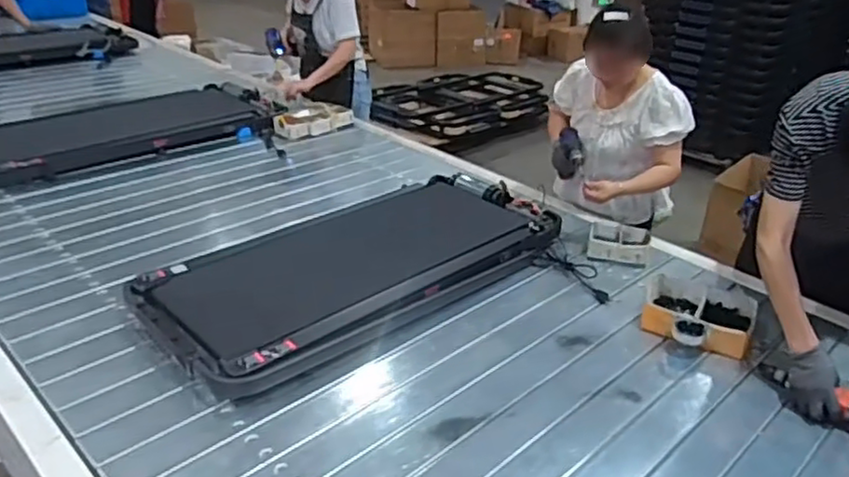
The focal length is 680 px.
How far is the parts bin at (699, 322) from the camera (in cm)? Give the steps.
Opposite edges: (645, 301), (754, 329)
Real size ~ 27.5 cm
Size in pixels = sqrt((754 - 645)**2 + (329 - 301)**2) = 113 px
Distance from the camera = focal length * real size / size in pixels = 680 * 27.5 / 113 = 165.5 cm
